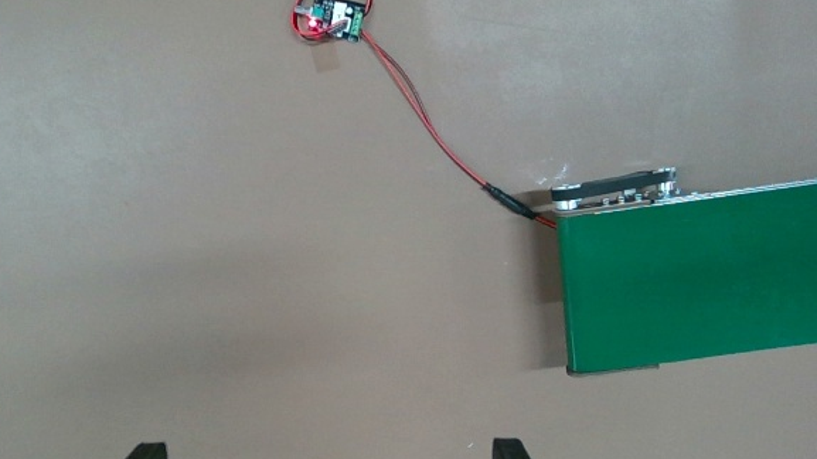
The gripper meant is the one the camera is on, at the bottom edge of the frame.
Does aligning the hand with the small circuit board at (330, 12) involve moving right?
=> no
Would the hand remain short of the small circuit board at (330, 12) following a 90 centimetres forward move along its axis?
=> no
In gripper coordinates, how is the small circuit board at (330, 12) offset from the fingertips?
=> left by 2.6 centimetres, up by 24.9 centimetres, forward by 37.1 centimetres
